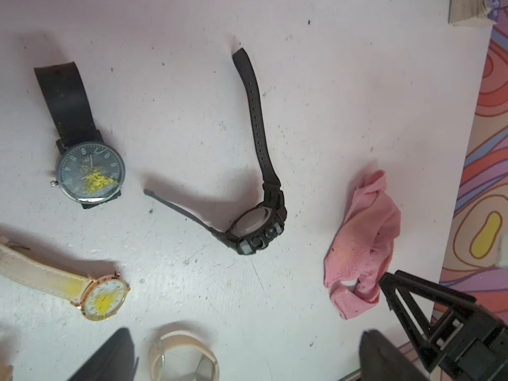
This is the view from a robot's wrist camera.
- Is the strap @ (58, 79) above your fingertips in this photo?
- yes
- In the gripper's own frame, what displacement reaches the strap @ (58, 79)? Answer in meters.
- 0.100 meters left, 0.067 meters up, 0.097 meters forward
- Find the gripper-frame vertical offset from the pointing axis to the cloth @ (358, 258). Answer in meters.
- 0.153 meters down
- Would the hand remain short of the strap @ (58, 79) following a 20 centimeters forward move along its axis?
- no
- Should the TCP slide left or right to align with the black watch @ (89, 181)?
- left
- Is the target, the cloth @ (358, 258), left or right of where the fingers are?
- right
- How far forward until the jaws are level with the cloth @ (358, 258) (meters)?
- about 0.222 meters
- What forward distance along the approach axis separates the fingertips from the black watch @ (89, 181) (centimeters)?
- about 10.3 centimeters
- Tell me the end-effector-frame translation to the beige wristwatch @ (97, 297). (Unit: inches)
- 4.0 inches left, 2.6 inches down, 3.1 inches forward
